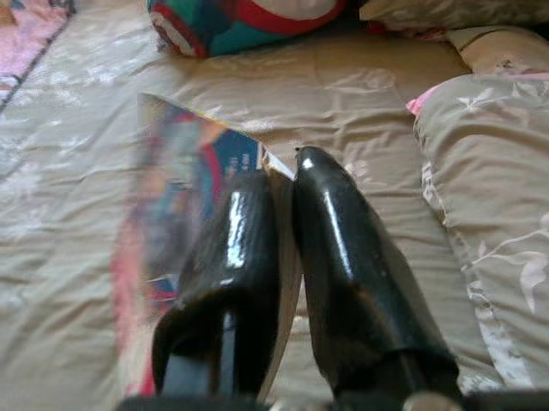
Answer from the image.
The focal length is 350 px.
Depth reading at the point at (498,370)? 31.4 centimeters
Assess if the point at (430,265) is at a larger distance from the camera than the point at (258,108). No
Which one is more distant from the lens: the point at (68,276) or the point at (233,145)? The point at (68,276)
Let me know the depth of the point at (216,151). 11.9 centimeters
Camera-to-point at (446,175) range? 43.5 centimeters
